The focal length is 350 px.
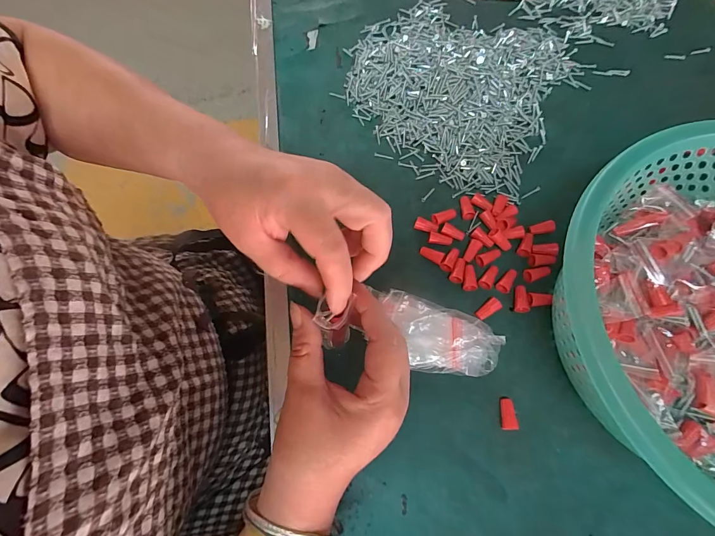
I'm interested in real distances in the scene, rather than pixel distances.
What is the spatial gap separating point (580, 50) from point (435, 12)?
0.18m

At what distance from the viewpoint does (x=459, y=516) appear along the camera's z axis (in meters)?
0.26

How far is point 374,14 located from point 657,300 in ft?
1.48

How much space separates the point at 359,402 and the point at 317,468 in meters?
0.04

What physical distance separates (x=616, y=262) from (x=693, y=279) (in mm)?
57

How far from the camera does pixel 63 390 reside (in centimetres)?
16.7

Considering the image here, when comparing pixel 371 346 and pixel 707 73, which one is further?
pixel 707 73

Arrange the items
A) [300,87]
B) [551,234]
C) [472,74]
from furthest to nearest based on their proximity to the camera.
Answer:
[300,87] → [472,74] → [551,234]

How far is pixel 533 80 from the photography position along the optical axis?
404 mm

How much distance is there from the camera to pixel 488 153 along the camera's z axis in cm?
36.6

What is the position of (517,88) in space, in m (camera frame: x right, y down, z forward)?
(0.180, -0.202, 0.398)

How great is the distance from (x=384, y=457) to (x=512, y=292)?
17.8 centimetres

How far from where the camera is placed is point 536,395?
295 millimetres

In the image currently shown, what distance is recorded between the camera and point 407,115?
15.18 inches

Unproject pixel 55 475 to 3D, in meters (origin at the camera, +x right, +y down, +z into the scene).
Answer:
(-0.129, 0.089, 0.152)

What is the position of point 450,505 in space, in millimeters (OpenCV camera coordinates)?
(70, 179, 266)

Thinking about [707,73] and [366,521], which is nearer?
[366,521]

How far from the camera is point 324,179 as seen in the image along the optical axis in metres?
0.21

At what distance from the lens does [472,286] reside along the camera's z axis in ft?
1.04

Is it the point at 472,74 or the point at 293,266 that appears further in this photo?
the point at 472,74

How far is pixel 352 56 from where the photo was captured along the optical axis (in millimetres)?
432

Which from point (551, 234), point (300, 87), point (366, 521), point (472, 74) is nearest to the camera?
point (366, 521)

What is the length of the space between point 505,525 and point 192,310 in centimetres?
29.5
